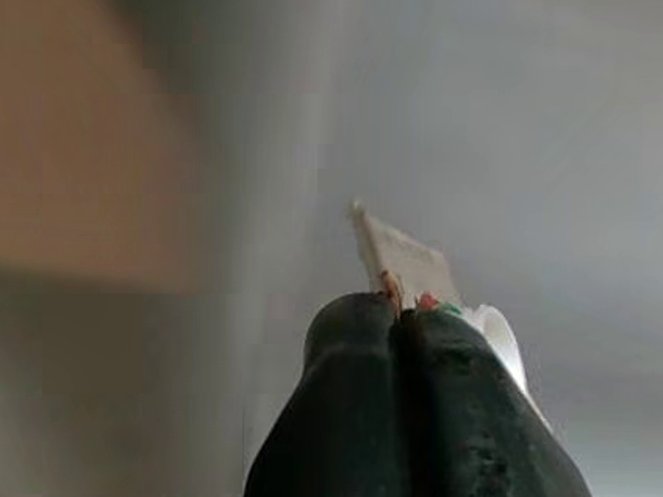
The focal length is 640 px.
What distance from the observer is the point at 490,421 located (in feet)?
0.205

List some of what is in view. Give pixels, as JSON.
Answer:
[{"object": "small white packet", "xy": [429, 277]}]

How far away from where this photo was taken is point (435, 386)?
0.220ft

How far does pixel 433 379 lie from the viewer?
0.223ft

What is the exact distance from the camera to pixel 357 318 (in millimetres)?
81

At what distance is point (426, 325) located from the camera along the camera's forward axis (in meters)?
0.079
